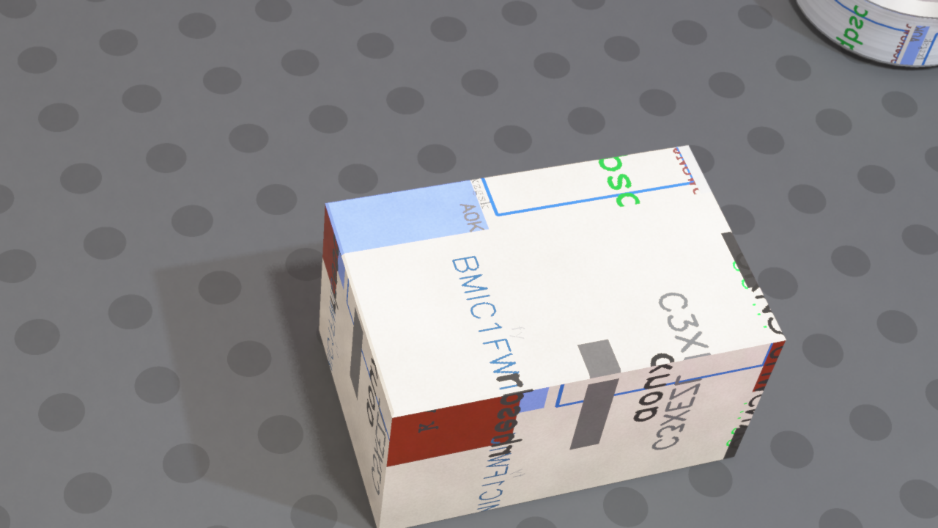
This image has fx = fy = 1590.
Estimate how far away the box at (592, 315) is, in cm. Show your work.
Actual size ≈ 13.7 cm
Opposite edges: (332, 372), (755, 281)
Size in the image = sqrt((755 - 332)^2 + (372 - 281)^2) = 433 px
Depth = focal length * actual size / size in the image = 1590 * 13.7 / 433 = 50.3 cm
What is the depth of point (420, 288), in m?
0.466
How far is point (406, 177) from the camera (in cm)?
58.1
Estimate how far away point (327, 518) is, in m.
0.492
